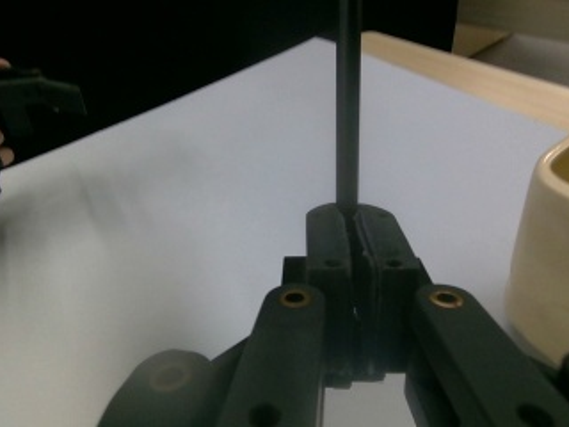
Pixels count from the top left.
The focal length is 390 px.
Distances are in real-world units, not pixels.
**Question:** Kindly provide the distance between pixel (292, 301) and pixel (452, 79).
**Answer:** They're about 48 cm apart.

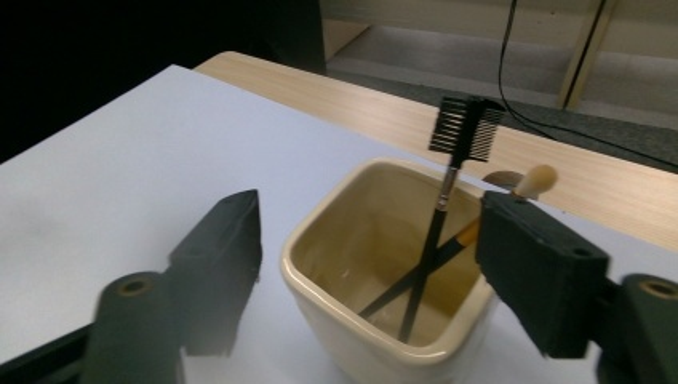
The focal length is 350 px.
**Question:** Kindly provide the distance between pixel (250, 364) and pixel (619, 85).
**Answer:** They're about 153 cm apart.

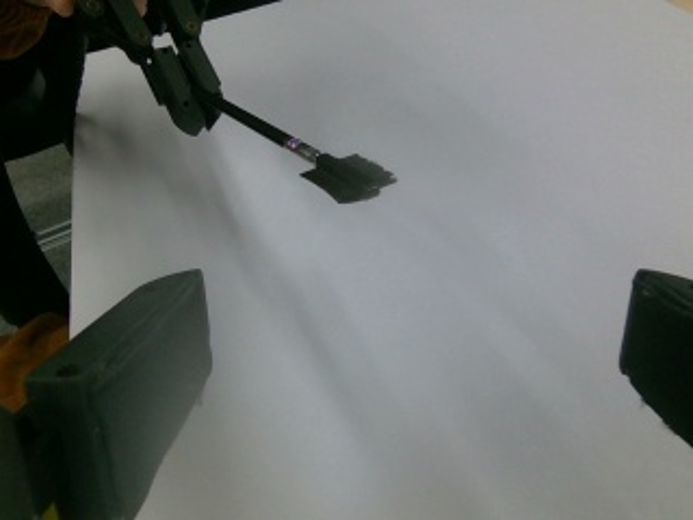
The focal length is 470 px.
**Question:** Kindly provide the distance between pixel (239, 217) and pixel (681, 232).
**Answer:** They're about 25 cm apart.

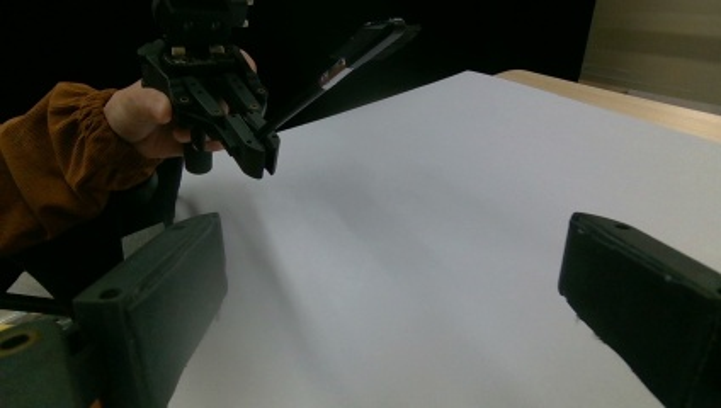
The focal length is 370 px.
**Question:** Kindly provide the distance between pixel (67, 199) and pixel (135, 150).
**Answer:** They're about 8 cm apart.

